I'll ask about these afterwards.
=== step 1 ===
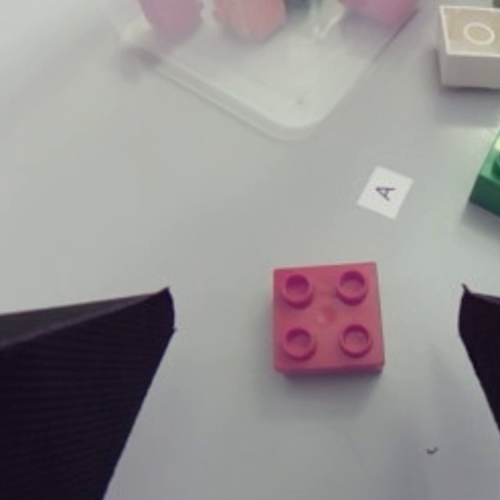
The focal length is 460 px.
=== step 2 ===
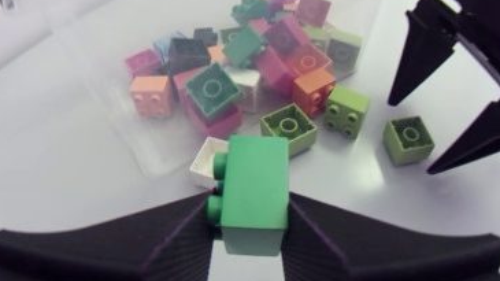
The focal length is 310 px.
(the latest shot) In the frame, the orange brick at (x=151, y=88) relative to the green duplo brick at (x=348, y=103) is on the left.
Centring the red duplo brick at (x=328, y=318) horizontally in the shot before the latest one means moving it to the left.
